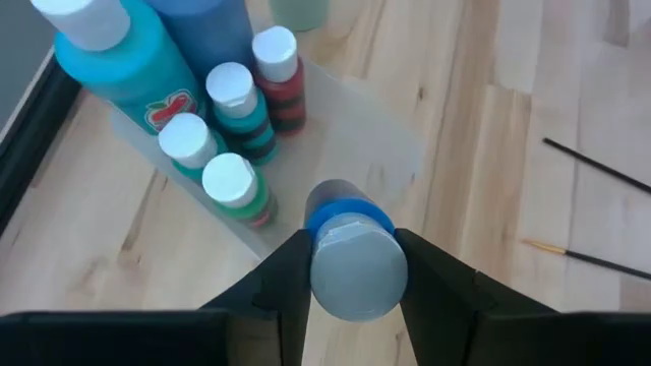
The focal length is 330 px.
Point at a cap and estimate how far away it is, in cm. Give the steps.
Location: (275, 41)
Opposite edges: (256, 60), (297, 49)
Size in pixels = sqrt((297 - 256)^2 + (60 - 49)^2) = 42 px
Real size ≈ 2.5 cm
Depth = focal length * real size / size in pixels = 330 * 2.5 / 42 = 19.6 cm
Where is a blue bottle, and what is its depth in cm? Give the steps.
Location: (238, 98)
Opposite edges: (217, 122), (266, 106)
Size in pixels = sqrt((266 - 217)^2 + (122 - 106)^2) = 52 px
Real size ≈ 3.2 cm
Depth = focal length * real size / size in pixels = 330 * 3.2 / 52 = 20.3 cm
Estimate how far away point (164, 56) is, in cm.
16.1
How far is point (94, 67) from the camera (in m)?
0.147
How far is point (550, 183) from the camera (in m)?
0.285
